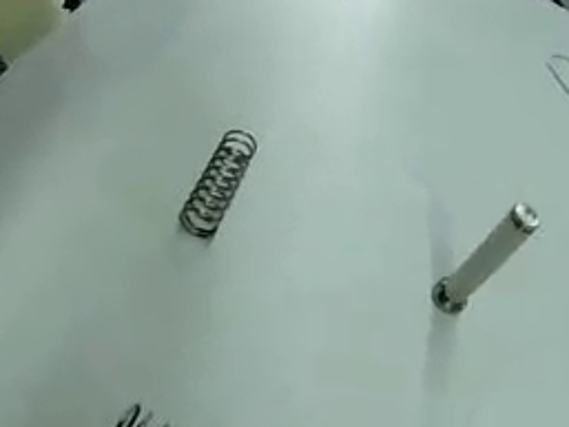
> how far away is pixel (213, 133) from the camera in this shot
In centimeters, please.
21.6 cm.
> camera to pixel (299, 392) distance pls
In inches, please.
5.8 in.
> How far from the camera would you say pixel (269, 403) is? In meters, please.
0.143 m.
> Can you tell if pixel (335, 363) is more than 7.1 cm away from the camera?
Yes.
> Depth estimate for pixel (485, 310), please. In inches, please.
7.5 in.
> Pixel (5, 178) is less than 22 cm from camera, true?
Yes.
